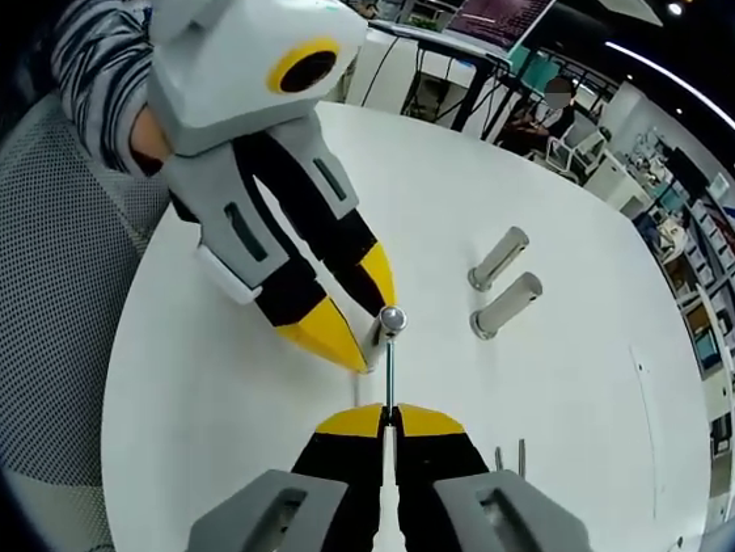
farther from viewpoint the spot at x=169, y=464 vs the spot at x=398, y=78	The spot at x=398, y=78.
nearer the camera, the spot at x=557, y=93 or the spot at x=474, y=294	The spot at x=474, y=294.
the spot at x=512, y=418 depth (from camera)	17 cm.
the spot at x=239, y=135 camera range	10 cm.
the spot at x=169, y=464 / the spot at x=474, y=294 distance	26 cm.
